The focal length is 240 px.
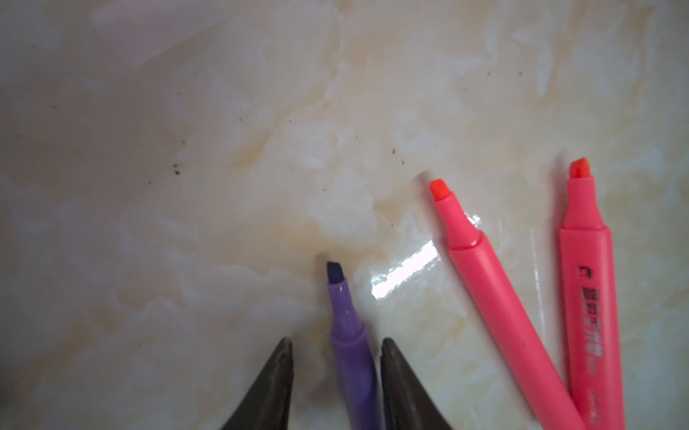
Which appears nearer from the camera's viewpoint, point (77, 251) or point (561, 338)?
point (77, 251)

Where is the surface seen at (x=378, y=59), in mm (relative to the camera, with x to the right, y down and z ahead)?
(16, -56, 94)

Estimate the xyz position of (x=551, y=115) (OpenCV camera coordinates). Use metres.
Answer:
(0.091, -0.039, 0.102)

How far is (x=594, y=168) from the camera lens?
10.6 centimetres

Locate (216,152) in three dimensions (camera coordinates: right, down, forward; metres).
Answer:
(-0.045, -0.021, 0.090)

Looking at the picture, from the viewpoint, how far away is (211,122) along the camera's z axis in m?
0.089

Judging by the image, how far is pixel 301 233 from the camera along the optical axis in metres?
0.095

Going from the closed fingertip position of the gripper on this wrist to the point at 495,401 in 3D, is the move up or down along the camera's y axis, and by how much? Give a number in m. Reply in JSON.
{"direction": "down", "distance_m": 0.029}

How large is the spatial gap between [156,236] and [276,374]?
0.212 ft

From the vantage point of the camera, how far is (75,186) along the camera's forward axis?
0.284 ft

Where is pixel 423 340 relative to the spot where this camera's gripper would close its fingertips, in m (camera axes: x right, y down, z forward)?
(0.037, 0.001, 0.008)

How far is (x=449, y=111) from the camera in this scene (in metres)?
0.098

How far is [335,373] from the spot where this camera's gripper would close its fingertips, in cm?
1.3

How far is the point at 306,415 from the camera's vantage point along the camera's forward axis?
3.95 inches

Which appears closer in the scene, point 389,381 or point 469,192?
point 389,381

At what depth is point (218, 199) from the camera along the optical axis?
9.2cm

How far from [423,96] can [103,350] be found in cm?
15.5

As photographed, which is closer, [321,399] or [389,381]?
[389,381]

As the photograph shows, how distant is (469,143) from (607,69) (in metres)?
0.068

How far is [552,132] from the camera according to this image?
0.103 meters

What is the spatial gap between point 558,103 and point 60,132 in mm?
193

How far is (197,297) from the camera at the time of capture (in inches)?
3.68

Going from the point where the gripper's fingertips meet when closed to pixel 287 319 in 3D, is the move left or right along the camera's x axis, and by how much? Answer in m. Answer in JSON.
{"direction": "left", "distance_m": 0.020}

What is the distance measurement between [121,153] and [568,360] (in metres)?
0.204
